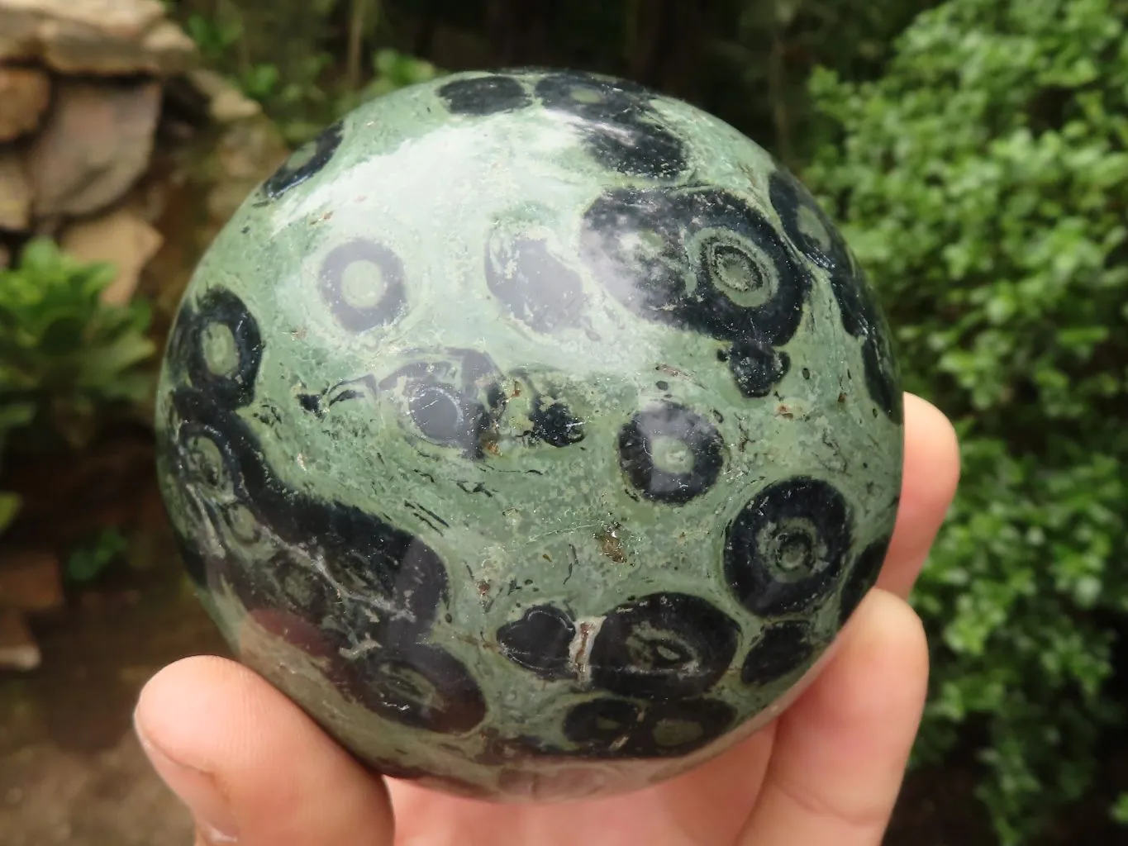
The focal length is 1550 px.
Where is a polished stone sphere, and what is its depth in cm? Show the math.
Location: (529, 437)
Edges: (179, 324), (884, 544)
Size in pixels = √((884 - 179)² + (544 - 324)²) = 739 px
Actual size ≈ 7.4 cm
Depth = focal length · actual size / size in pixels = 1550 · 7.4 / 739 = 15.5 cm
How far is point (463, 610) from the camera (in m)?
0.152
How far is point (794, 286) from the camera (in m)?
0.160
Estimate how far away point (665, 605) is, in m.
0.153
